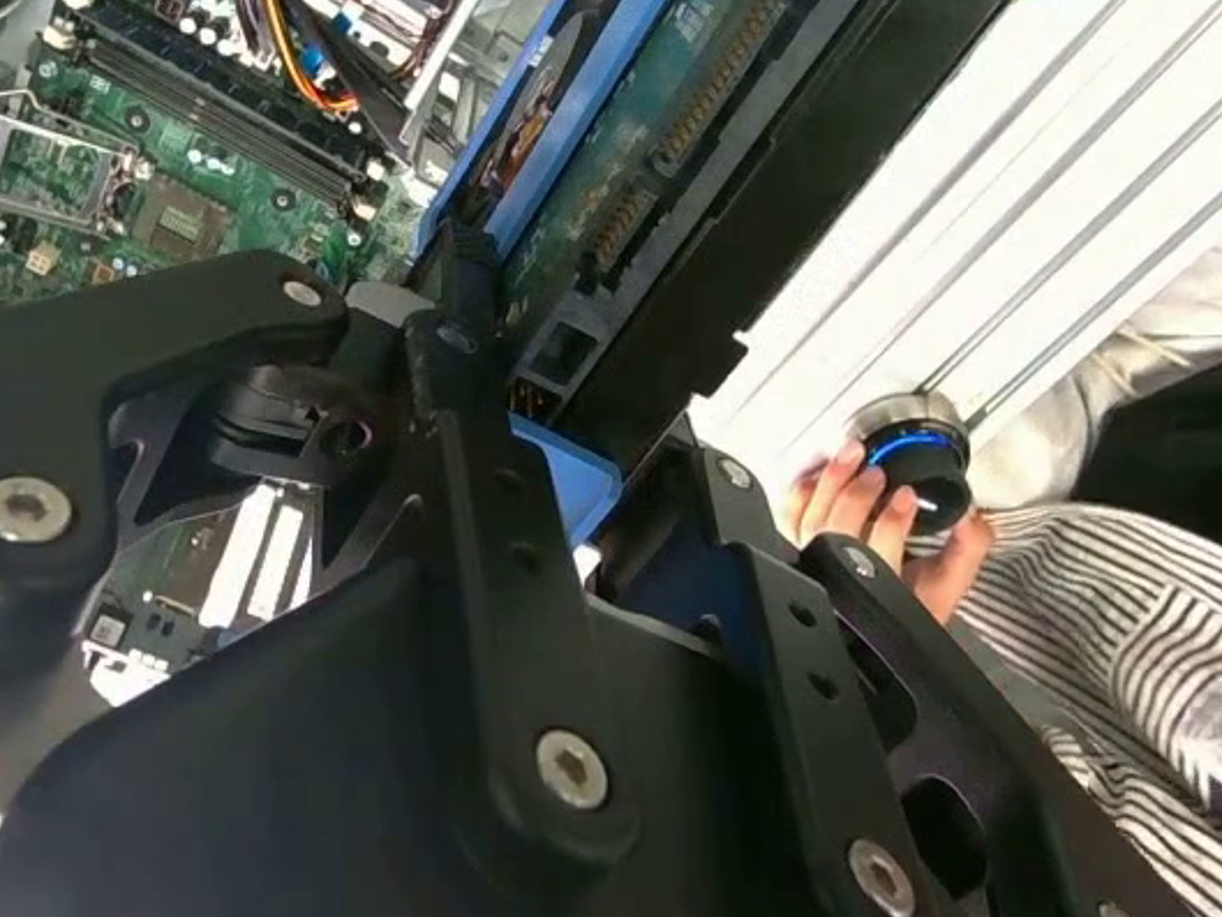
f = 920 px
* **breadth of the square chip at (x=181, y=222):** 4.0 cm
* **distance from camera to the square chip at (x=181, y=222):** 45.0 cm
